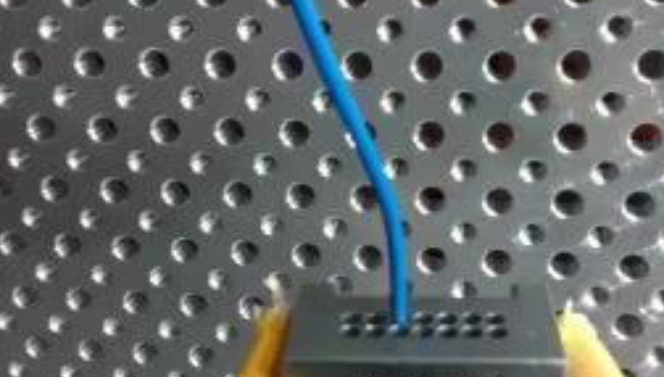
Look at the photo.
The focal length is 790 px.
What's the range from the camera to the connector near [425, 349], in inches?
4.4in

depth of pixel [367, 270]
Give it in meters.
0.248m

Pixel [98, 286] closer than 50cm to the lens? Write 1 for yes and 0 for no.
1

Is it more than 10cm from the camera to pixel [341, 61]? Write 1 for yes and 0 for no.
1

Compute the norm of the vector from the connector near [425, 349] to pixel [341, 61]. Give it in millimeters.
128mm

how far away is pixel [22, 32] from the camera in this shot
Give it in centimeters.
24.6cm

